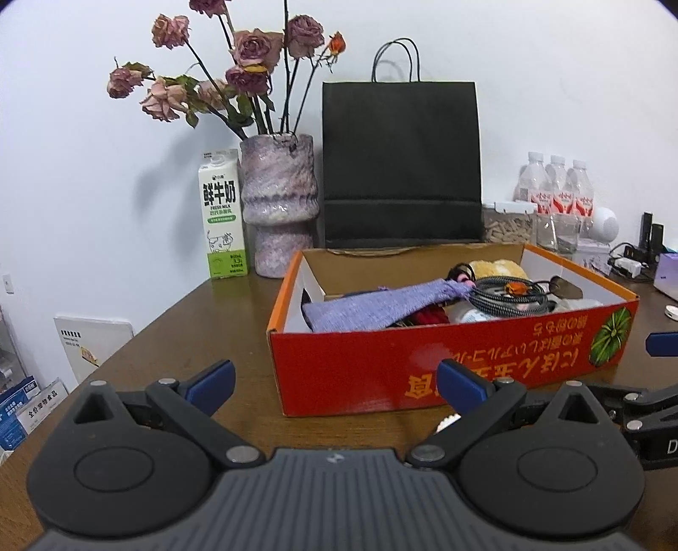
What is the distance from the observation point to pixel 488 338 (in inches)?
7.58

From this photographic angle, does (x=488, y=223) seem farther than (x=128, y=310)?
No

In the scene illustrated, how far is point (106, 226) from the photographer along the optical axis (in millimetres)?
674

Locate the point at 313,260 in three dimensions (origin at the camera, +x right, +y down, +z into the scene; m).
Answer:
(-0.030, -0.031, 0.411)

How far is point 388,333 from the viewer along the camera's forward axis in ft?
0.614

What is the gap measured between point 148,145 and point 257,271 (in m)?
0.429

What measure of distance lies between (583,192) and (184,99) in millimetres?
773

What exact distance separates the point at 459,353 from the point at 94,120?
3.174 feet

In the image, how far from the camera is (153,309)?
2.411 feet

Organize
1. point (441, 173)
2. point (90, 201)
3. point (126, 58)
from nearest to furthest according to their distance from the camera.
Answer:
point (441, 173), point (126, 58), point (90, 201)

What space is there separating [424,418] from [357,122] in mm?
437

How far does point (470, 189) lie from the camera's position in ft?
1.519

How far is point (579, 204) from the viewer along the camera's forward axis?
504mm

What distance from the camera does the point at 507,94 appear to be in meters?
0.497

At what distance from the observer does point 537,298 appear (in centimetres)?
24.8

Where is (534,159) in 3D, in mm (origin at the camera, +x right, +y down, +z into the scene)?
(392, -246, 499)

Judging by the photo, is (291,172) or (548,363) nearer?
(548,363)

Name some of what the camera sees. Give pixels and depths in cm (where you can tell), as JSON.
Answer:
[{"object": "purple knitted pouch", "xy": [373, 305], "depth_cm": 28.2}, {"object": "coiled black cable", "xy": [504, 299]}, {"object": "red cardboard box", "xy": [382, 365], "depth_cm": 19.6}, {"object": "black paper bag", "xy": [403, 165], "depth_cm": 47.3}, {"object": "milk carton", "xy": [223, 216], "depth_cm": 53.6}]
